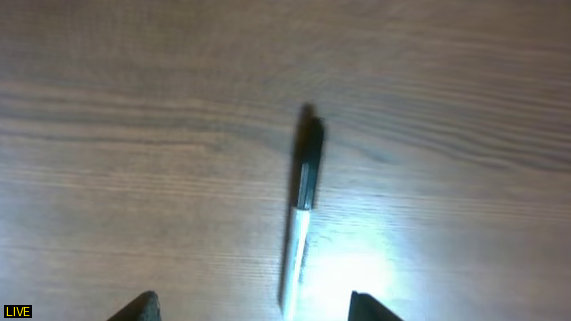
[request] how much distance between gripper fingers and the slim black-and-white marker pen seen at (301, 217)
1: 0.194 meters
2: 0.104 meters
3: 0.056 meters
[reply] 2: 0.104 meters
